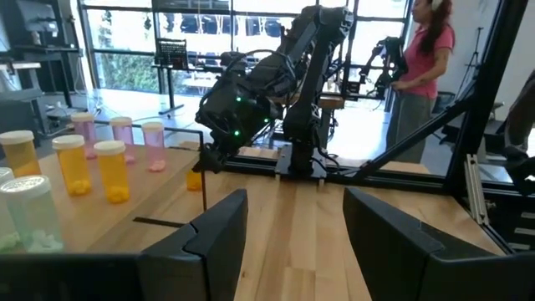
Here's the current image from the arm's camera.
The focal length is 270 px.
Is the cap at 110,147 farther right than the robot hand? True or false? false
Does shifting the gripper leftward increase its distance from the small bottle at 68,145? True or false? false
